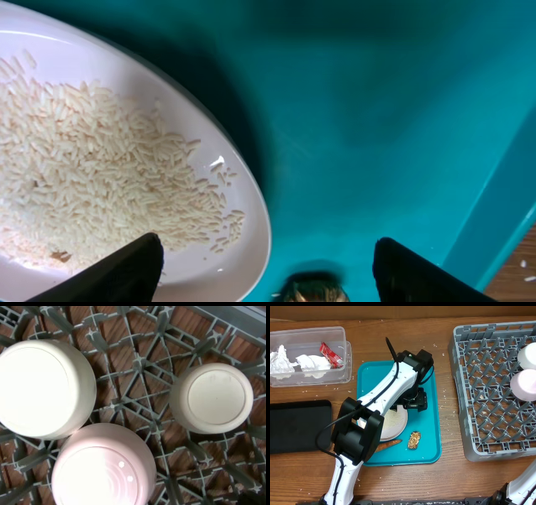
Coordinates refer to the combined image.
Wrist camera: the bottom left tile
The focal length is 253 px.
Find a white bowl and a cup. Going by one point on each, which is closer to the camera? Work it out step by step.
White bowl: pixel (41, 389), depth ≈ 25.0 cm
Cup: pixel (212, 399), depth ≈ 20.3 cm
Depths: 20.3 < 25.0
Closer to the camera: cup
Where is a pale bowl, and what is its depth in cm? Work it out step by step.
Location: (102, 475)
Edges: (58, 455), (147, 500)
Span in the image = √((147 − 58)² + (500 − 455)²) = 100 px
Actual span ≈ 10.0 cm
Distance = focal length × actual span ÷ span in the image = 253 × 10.0 ÷ 100 = 25.3 cm
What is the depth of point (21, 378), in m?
0.251
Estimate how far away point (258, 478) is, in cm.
31.8
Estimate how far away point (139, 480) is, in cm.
24.6
